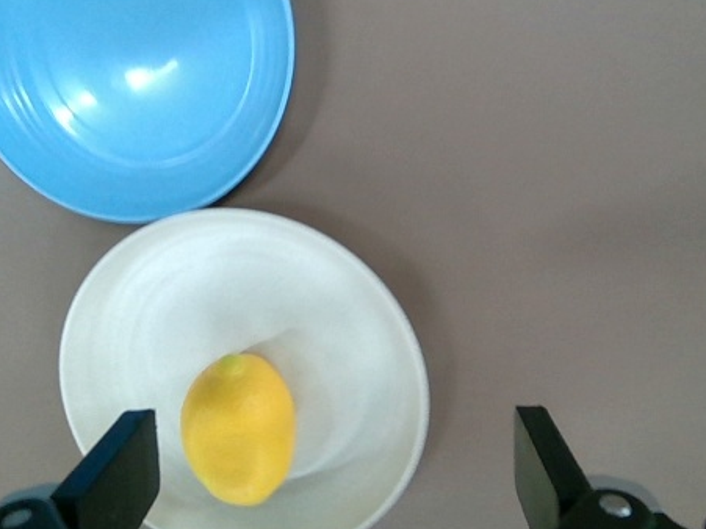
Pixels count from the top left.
Input: How wide must the gripper open to fit around the lemon seen at (240,431)? (in millimetres)
Output: 65 millimeters
Input: Can you tell how far the empty blue plate seen at (122,24) is from the camera? (in millimetres)
Output: 347 millimeters
Input: How far from the beige-pink plate seen at (356,335) is the lemon seen at (240,431)? (in millimetres)
Output: 83 millimeters
